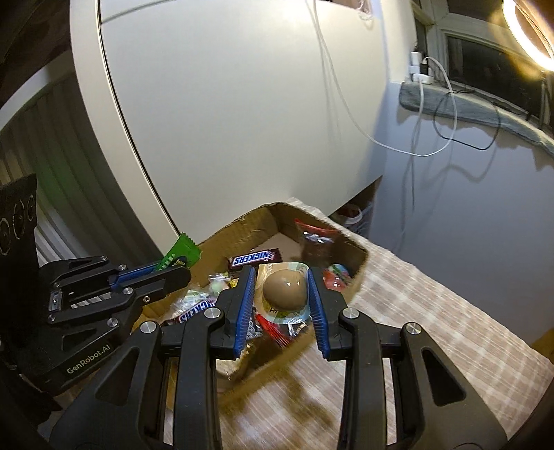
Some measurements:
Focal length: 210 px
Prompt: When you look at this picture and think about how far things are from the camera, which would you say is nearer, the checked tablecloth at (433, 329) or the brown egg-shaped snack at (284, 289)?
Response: brown egg-shaped snack

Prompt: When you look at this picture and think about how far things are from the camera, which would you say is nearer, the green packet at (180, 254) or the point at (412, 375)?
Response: point at (412, 375)

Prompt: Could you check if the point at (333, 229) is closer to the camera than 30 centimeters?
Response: yep

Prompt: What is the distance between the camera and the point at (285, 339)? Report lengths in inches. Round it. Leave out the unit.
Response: 7

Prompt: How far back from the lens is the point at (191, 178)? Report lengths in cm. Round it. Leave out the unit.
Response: 29

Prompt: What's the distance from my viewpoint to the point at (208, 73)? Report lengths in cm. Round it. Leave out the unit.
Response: 23

